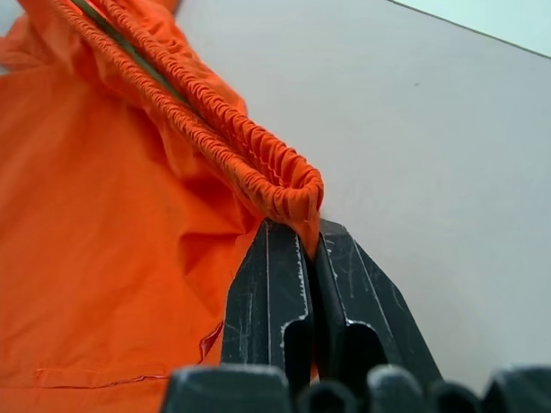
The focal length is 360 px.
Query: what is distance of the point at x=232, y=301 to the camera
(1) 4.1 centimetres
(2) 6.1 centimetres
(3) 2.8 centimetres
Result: (2) 6.1 centimetres
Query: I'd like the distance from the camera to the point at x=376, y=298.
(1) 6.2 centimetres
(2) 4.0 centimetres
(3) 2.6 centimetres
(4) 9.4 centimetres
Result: (1) 6.2 centimetres
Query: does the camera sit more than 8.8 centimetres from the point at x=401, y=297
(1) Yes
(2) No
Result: (2) No
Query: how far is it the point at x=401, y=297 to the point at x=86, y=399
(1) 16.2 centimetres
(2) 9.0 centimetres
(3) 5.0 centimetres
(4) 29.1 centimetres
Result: (1) 16.2 centimetres
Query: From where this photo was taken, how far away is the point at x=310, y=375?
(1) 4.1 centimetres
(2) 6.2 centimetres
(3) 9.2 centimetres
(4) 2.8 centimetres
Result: (2) 6.2 centimetres
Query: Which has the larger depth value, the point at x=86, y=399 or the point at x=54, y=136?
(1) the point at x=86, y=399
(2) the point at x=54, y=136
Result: (2) the point at x=54, y=136
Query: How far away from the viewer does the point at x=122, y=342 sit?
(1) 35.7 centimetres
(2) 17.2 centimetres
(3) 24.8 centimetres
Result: (2) 17.2 centimetres
